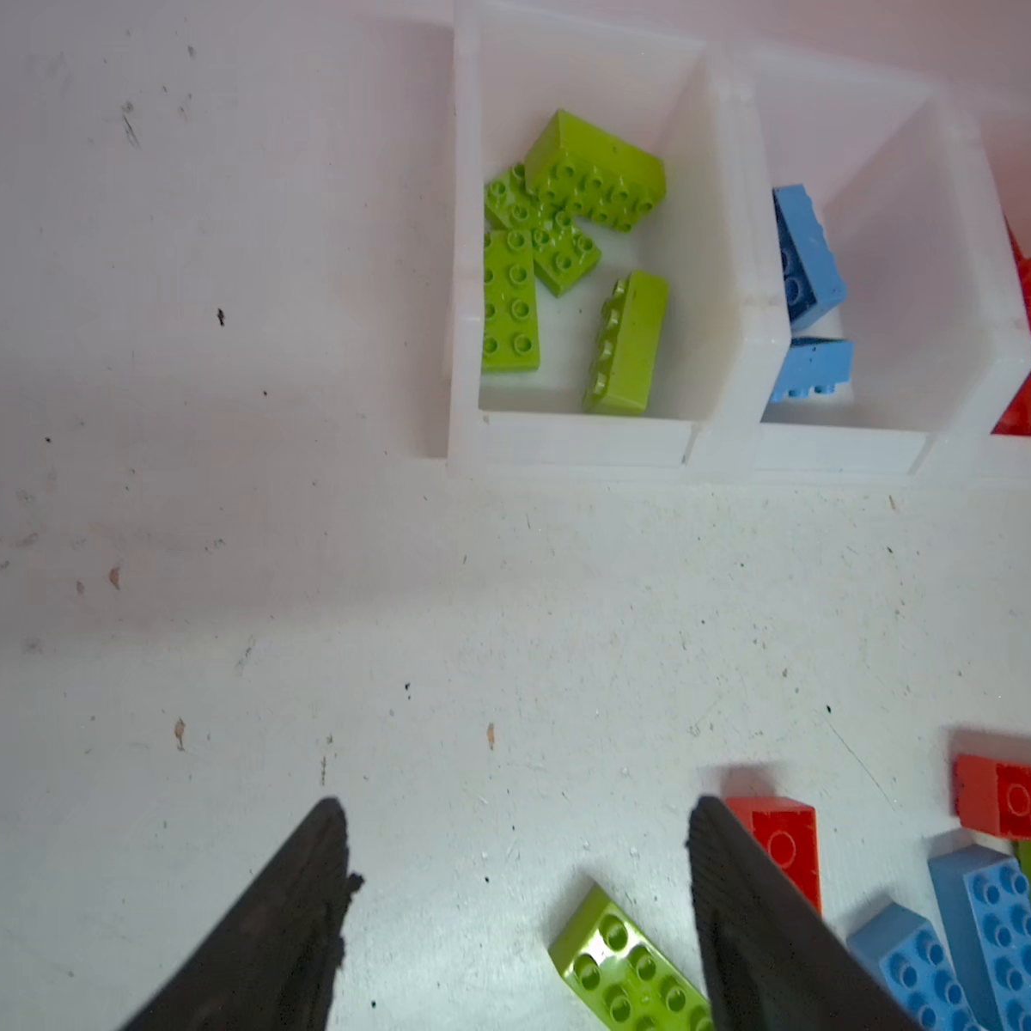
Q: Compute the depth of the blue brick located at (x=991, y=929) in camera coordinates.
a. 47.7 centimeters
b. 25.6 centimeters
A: b
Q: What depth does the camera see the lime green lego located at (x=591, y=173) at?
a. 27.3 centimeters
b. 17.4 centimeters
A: a
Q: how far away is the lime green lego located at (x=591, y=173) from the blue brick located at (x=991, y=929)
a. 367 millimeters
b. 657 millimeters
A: a
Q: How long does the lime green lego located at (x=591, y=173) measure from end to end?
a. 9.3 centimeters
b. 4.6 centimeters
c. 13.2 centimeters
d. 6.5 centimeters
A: d
